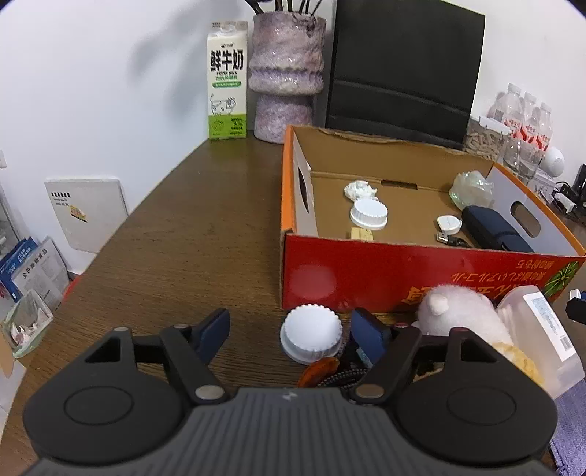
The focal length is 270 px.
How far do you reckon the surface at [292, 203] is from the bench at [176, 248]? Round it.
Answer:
0.13 m.
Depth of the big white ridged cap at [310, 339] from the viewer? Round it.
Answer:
0.16 m.
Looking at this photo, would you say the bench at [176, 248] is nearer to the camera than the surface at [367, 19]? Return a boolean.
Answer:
True
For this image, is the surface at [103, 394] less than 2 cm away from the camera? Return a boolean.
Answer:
False
